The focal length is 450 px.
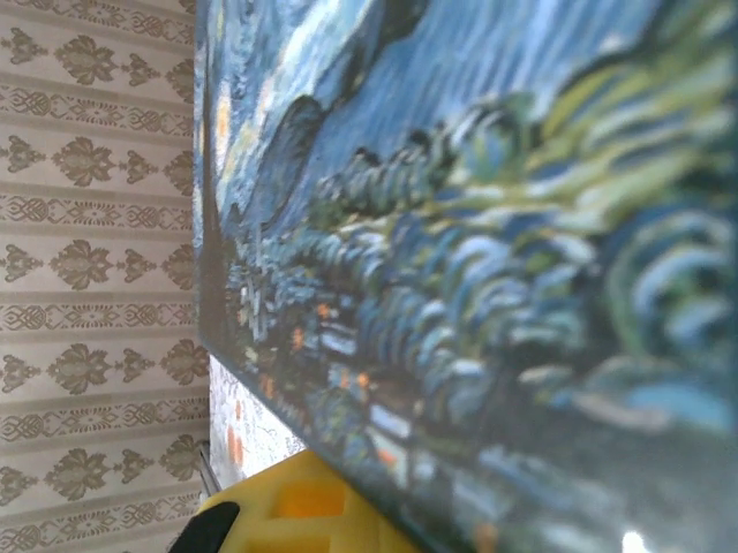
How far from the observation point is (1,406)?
56.8 cm

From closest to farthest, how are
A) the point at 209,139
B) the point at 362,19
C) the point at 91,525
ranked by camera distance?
1. the point at 362,19
2. the point at 209,139
3. the point at 91,525

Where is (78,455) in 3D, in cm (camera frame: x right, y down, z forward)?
(-39.8, 24.4, 60.4)

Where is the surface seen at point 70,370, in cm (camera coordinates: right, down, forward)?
(-40.8, 12.8, 60.2)

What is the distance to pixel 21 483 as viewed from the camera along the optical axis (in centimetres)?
57.5

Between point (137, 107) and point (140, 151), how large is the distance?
64 millimetres

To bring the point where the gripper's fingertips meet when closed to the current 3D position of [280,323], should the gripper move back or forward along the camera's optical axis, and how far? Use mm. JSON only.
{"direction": "back", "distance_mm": 25}

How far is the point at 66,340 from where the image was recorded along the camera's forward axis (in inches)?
23.65

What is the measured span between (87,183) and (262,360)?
0.673m

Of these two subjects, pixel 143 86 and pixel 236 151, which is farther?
pixel 143 86

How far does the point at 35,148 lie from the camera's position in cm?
59.1

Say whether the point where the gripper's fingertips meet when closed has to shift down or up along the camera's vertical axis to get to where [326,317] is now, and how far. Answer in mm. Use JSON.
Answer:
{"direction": "up", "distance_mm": 31}

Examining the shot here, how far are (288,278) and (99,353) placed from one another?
67.2 cm

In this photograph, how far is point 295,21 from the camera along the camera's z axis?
63 millimetres

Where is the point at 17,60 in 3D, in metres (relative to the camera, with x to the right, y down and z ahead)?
(-0.465, -0.283, 0.585)

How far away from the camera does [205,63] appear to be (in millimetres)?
136

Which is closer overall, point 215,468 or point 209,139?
point 209,139

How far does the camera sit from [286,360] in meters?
0.066

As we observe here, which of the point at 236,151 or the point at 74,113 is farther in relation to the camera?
the point at 74,113

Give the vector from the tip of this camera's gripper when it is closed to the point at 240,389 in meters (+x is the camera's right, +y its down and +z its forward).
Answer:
(-0.128, 0.074, 0.338)

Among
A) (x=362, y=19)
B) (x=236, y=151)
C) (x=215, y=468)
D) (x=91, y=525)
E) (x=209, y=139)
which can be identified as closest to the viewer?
(x=362, y=19)

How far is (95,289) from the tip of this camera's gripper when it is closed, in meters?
0.651

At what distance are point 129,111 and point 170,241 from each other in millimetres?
195

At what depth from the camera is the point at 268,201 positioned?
75 millimetres

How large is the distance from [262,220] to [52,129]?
0.692 m

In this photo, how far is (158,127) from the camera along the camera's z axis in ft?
2.166

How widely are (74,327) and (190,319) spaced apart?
149 mm
